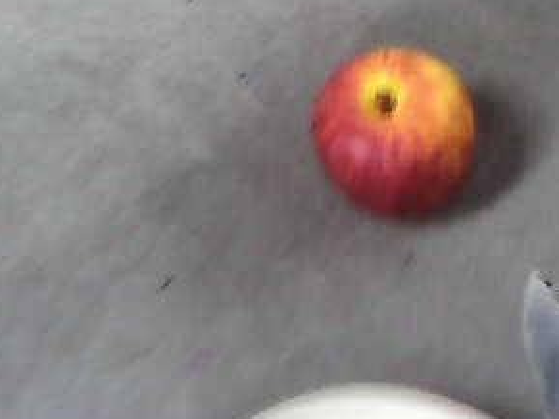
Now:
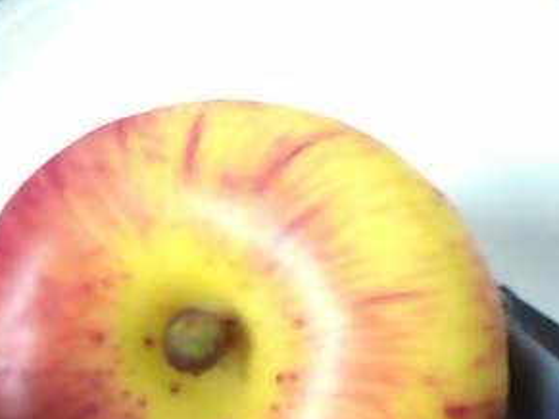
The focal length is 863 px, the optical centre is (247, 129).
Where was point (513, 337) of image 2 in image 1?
on the gripper
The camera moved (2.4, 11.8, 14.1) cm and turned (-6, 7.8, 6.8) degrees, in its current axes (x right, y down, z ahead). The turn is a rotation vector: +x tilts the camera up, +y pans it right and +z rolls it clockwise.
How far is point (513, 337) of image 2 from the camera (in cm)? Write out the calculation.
In image 1: it moves with the camera, so can't triangulate
Depth by eye ≈ 10.3 cm
